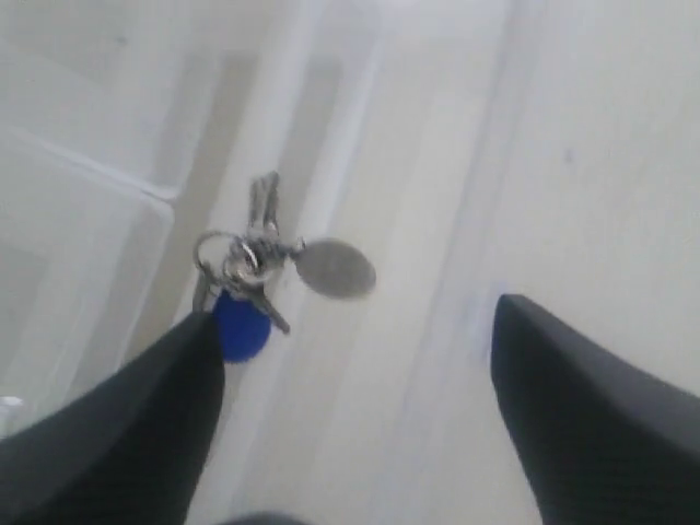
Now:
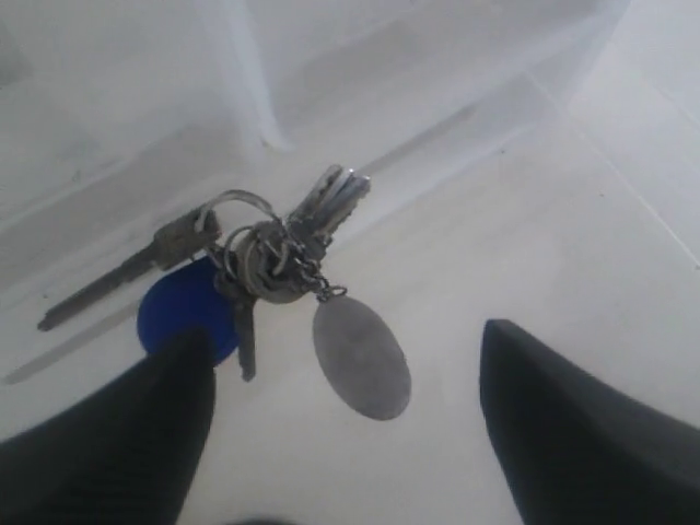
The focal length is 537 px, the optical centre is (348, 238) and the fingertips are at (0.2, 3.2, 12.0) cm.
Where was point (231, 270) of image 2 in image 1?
[235, 284]
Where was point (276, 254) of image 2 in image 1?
[250, 252]
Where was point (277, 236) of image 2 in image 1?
[244, 243]
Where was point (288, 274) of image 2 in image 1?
[265, 258]
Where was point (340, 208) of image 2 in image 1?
[271, 202]
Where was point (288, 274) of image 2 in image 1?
[265, 258]
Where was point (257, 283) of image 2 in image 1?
[252, 278]
